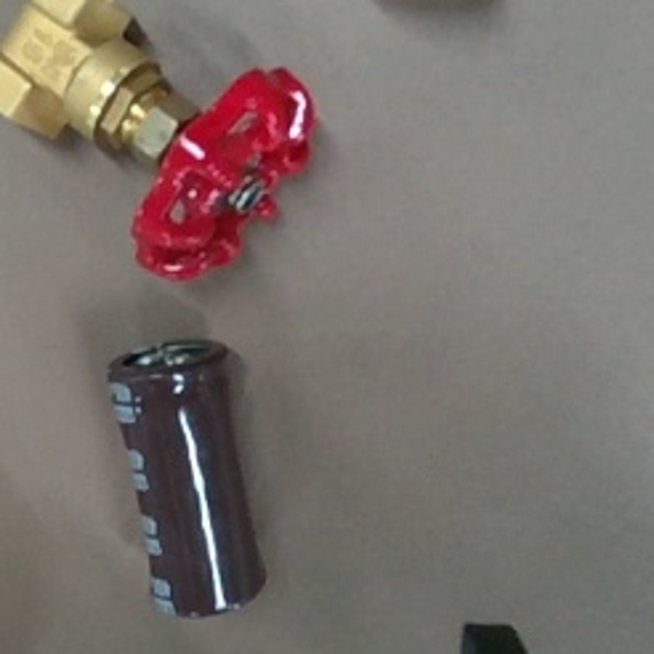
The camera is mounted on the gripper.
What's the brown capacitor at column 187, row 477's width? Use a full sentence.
Side to side, the width of the brown capacitor at column 187, row 477 is about 2.6 cm.
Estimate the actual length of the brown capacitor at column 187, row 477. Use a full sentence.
From one end to the other, the brown capacitor at column 187, row 477 is roughly 6.6 cm.
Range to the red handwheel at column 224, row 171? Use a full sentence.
The red handwheel at column 224, row 171 appears at a camera distance of 20.8 cm.
